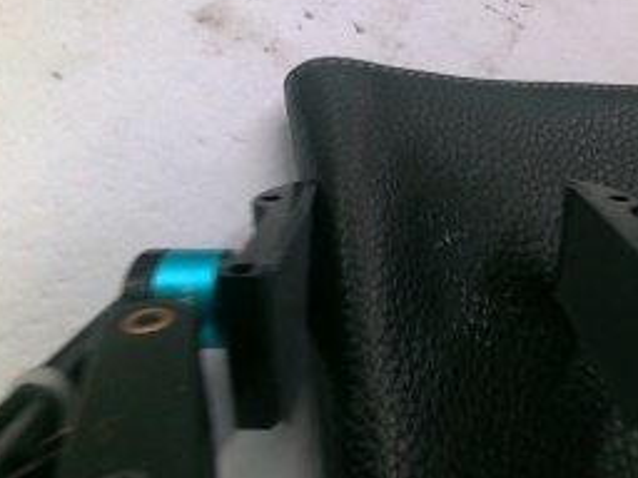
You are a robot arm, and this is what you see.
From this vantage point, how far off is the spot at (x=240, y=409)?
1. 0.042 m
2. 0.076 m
2. 0.076 m
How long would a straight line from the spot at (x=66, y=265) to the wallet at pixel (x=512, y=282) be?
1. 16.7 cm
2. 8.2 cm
2. 8.2 cm
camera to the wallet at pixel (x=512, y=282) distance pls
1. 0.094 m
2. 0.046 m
1. 0.094 m
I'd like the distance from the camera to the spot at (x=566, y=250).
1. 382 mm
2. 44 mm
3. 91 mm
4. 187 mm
3. 91 mm
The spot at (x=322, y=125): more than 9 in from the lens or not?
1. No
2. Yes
1. No
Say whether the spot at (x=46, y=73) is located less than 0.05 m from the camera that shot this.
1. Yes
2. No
2. No
